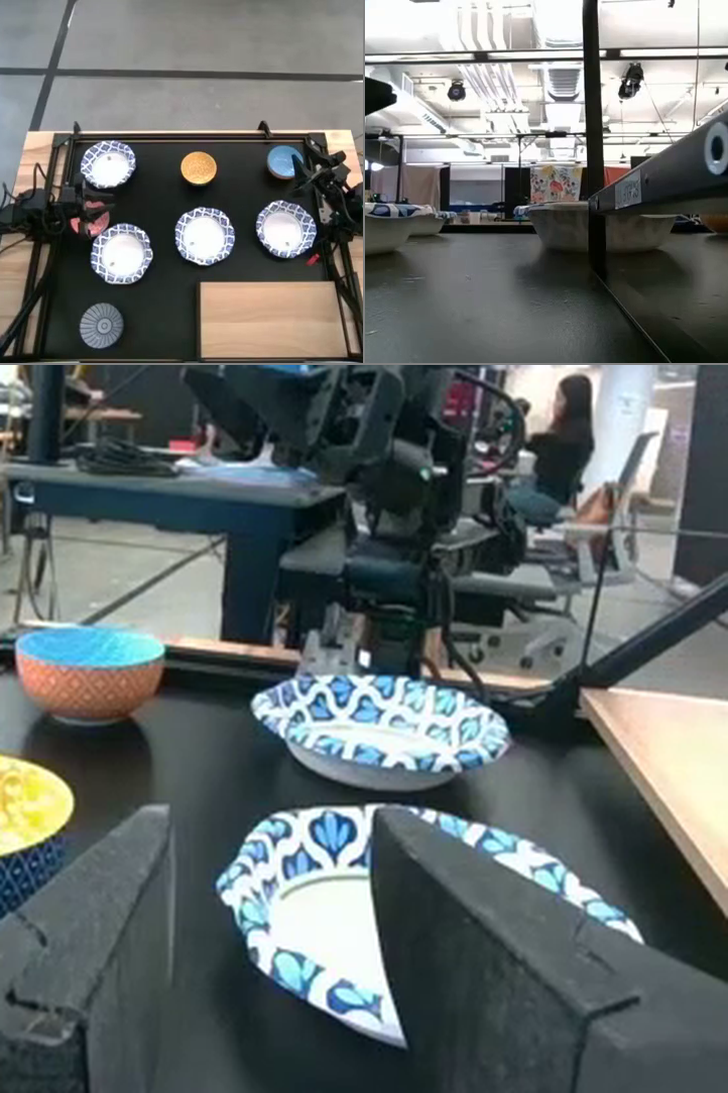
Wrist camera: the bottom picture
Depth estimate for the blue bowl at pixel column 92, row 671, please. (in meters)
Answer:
Around 0.599 m.
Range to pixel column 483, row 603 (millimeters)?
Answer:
Around 1119 mm.
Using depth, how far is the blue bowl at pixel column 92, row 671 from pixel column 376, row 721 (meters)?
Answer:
Around 0.235 m.
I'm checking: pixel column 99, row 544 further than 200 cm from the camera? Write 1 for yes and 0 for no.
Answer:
1
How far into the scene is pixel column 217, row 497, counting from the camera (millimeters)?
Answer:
Around 1109 mm.
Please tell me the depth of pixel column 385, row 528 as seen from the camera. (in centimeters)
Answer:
Around 69.7 cm.
